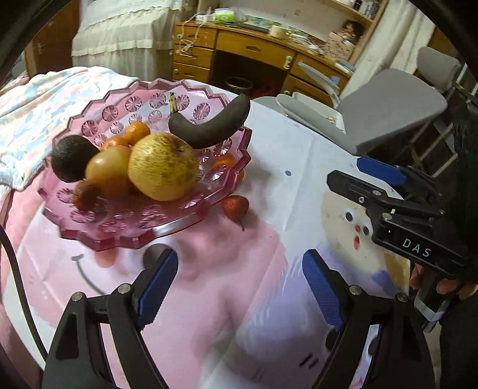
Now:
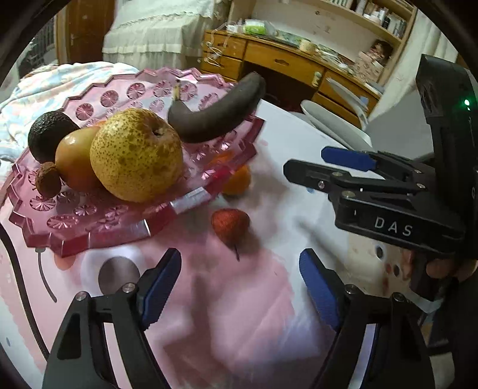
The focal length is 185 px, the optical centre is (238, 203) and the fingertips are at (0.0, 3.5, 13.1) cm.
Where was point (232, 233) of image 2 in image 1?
[238, 212]
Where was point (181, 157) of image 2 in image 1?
[197, 165]
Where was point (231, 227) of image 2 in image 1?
[237, 209]
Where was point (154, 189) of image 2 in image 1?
[185, 190]
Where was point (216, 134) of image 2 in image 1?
[216, 142]
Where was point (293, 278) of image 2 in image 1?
[283, 238]
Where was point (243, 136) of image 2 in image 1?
[238, 144]
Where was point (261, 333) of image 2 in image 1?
[264, 285]
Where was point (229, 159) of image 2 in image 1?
[232, 164]
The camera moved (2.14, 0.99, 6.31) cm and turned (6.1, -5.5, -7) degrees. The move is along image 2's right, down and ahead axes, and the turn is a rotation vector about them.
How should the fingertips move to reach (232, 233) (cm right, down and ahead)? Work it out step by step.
Match in image 1: (238, 212)
Lens distortion: small
Without the rotation = (238, 212) rotated by (-6.1, 5.5, 7) degrees = (254, 233)
Disparity in x = 254 − 232 = 22 px
Pixels from centre = 254 − 238 = 16 px
Depth = (focal length × move right − pixels from centre × move ahead) / disparity = (185 × 2.14 − 16 × 6.31) / 22 = (395.9 − 100.96) / 22 = 294.94 / 22 = 13.4 cm
Right of the camera = (x − centre x) × depth / focal length = (232 − 238) × 13.4 / 185 = -0.4 cm
Down from the camera = (y − centre y) × depth / focal length = (233 − 203) × 13.4 / 185 = 2.2 cm
From the fingertips = (right, down, depth) − fingertips = (-0.4, 2.2, 13.4) − (0.0, 3.5, 13.1) = (-0.4, -1.3, 0.3) cm
If I closed now, would that point be between the fingertips? maybe
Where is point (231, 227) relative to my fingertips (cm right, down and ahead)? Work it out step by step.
Match in image 1: (237, 209)
Lens distortion: small
Without the rotation = (237, 209) rotated by (-6.1, 5.5, 7) degrees = (253, 230)
Disparity in x = 253 − 231 = 22 px
Pixels from centre = 253 − 238 = 15 px
Depth = (focal length × move right − pixels from centre × move ahead) / disparity = (185 × 2.14 − 15 × 6.31) / 22 = (395.9 − 94.65) / 22 = 301.25 / 22 = 13.7 cm
Right of the camera = (x − centre x) × depth / focal length = (231 − 238) × 13.7 / 185 = -0.5 cm
Down from the camera = (y − centre y) × depth / focal length = (227 − 203) × 13.7 / 185 = 1.8 cm
From the fingertips = (right, down, depth) − fingertips = (-0.5, 1.8, 13.7) − (0.0, 3.5, 13.1) = (-0.5, -1.7, 0.6) cm
If I closed now, would that point be between the fingertips? maybe
